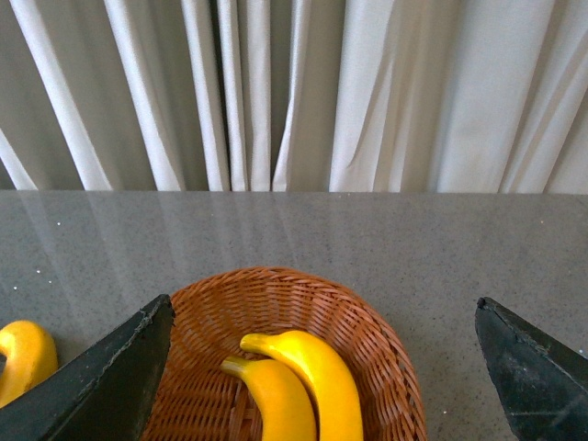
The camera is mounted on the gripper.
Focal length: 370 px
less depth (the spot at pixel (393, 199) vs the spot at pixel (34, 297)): The spot at pixel (34, 297)
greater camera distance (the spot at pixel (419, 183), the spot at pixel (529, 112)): The spot at pixel (419, 183)
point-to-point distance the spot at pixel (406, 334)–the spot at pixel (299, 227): 23.4 cm
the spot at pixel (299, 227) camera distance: 55.2 cm
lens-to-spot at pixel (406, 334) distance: 37.7 cm
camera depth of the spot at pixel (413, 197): 62.3 cm
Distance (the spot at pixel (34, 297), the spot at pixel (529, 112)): 70.6 cm
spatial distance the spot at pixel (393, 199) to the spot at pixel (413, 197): 3.7 cm
